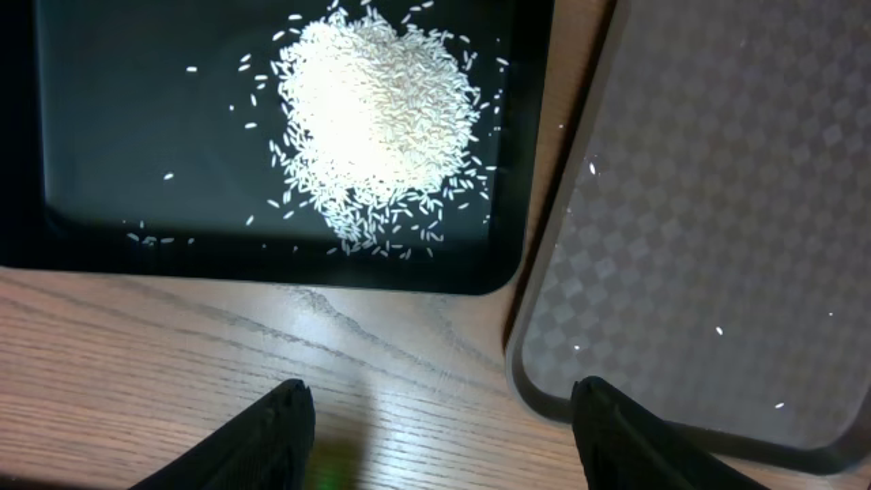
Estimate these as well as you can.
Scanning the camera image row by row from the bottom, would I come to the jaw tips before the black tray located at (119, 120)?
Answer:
Yes.
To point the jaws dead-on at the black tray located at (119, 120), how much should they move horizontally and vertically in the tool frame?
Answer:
Left 17.3 centimetres, then up 2.9 centimetres.
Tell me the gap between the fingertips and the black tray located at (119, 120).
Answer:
24.5 centimetres.
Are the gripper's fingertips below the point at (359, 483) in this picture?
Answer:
No.
